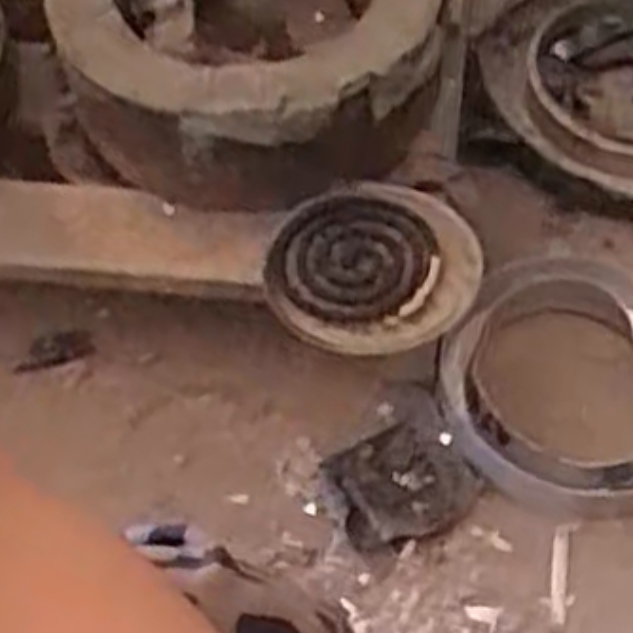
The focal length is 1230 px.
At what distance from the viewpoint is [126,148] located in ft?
2.840

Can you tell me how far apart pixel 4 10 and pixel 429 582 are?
516 millimetres

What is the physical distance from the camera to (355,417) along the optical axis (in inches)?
36.07

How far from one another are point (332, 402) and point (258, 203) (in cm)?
16.3

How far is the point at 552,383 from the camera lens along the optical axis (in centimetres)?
93.0

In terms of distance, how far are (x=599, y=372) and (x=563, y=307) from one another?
57 millimetres

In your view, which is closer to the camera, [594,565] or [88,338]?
[594,565]

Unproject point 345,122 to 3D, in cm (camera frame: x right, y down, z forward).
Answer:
(1.9, -12.4, 80.2)

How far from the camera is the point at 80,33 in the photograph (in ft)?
2.714

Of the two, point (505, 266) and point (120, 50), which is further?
point (505, 266)

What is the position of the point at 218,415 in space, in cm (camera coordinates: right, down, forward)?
(-7.2, 7.4, 92.7)

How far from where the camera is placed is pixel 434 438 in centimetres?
89.3

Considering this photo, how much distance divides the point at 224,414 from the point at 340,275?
0.156 meters

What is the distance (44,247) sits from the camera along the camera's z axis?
34.02 inches

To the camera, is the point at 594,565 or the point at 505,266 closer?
the point at 594,565

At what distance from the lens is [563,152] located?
1.003 metres

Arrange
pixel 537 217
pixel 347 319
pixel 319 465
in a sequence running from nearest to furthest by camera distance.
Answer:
1. pixel 347 319
2. pixel 319 465
3. pixel 537 217

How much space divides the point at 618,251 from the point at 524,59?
17.8 cm

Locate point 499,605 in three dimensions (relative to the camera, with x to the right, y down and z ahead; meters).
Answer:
(0.125, 0.198, 0.830)

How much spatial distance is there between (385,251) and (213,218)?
4.74 inches

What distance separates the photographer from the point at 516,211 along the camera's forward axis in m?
0.964

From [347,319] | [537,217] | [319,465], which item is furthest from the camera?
[537,217]

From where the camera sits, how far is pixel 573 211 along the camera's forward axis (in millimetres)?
1020
